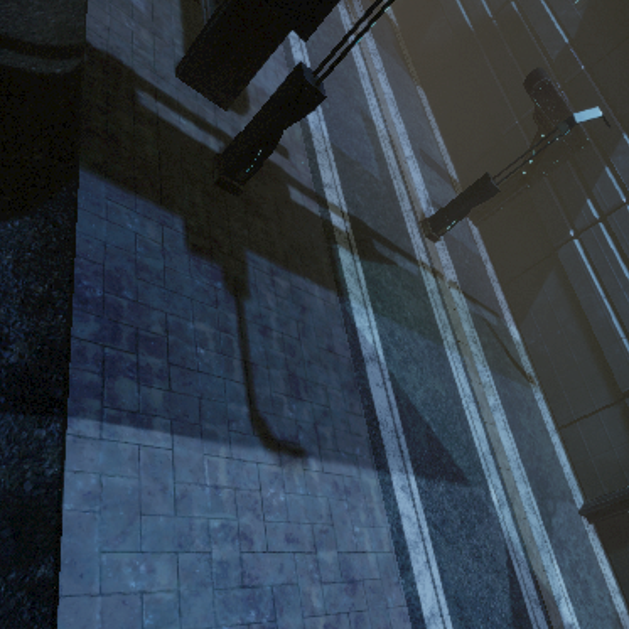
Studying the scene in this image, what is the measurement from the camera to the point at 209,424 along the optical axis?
729 centimetres

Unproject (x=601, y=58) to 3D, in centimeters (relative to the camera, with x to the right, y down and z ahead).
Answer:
(1053, -919, 2014)

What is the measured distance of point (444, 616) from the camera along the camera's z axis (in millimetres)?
8103

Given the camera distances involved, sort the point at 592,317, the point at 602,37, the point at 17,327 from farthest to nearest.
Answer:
the point at 602,37 > the point at 592,317 > the point at 17,327

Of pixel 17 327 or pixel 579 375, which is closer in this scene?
pixel 17 327

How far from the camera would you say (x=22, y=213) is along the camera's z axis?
8.16m

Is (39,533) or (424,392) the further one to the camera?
(424,392)

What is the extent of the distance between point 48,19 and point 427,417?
32.5 ft

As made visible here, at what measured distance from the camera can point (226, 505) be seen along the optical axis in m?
6.71

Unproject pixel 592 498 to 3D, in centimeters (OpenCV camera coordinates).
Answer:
(848, 558, 1484)

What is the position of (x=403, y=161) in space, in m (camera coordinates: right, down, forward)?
(3.16, -5.06, 19.16)

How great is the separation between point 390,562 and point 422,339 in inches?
243

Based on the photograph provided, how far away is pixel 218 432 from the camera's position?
23.9ft

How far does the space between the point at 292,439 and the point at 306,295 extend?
10.8ft

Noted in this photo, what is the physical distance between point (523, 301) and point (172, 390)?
50.0ft

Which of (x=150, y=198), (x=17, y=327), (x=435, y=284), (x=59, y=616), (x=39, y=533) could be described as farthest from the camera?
(x=435, y=284)

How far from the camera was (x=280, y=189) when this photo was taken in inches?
476

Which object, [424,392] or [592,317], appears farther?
[592,317]

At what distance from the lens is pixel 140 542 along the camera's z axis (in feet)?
18.9

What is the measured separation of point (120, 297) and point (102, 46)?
519 cm

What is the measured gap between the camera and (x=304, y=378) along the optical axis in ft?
30.0

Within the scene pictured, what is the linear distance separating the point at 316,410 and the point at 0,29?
317 inches

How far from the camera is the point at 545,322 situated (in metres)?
18.1
